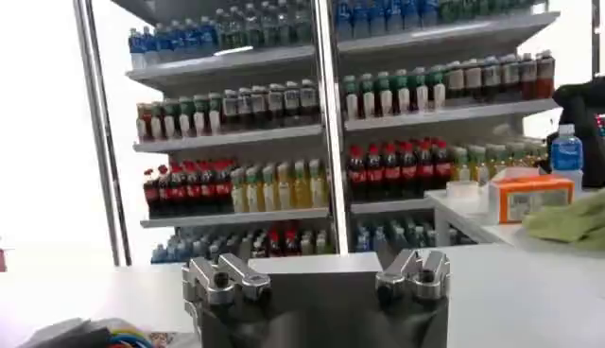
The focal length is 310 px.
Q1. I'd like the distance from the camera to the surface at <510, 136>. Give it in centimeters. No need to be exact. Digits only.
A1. 154

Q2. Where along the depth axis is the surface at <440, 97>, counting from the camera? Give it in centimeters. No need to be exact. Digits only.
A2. 130

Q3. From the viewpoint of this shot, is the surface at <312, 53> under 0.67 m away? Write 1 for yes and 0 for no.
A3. 0

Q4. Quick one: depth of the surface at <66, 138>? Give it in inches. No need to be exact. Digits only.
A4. 87

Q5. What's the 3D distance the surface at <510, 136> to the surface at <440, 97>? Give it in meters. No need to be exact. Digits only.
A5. 0.53

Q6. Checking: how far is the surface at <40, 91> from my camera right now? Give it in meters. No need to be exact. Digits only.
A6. 2.19

